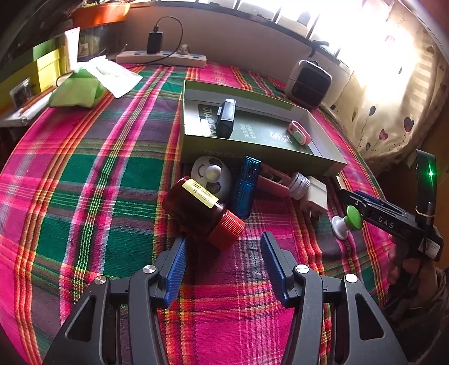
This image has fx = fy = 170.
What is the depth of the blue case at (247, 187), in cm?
14.2
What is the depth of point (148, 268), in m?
0.075
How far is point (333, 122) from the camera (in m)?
0.462
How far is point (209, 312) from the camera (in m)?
0.100
